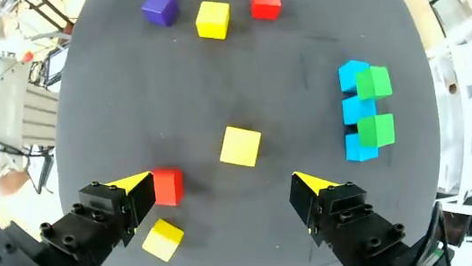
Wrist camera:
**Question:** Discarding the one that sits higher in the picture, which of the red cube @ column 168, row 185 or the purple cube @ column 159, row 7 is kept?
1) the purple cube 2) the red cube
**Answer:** 2

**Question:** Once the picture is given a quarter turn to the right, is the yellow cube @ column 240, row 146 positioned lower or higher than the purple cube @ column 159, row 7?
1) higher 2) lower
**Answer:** 2

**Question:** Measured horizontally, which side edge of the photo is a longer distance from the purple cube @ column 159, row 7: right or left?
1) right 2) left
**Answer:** 1

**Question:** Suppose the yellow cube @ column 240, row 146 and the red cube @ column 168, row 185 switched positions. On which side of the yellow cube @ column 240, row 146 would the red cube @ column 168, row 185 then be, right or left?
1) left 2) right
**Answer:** 2

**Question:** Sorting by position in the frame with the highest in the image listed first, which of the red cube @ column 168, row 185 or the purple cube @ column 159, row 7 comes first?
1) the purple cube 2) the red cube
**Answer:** 1

